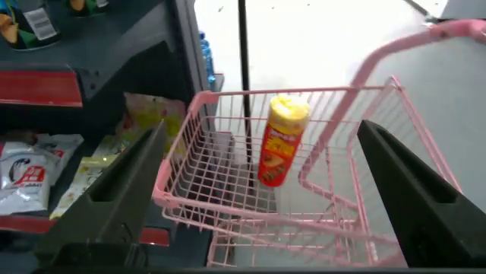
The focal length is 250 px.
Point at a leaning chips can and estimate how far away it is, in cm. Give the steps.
Location: (277, 149)
Edges: (263, 137), (299, 145)
Size in the image = sqrt((299 - 263)**2 + (145 - 137)**2) = 37 px
Real size ~ 6.6 cm
Distance = focal length * real size / size in the image = 250 * 6.6 / 37 = 44.6 cm
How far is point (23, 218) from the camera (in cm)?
57.8
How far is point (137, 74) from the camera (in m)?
0.59
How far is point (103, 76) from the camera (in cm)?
31.2
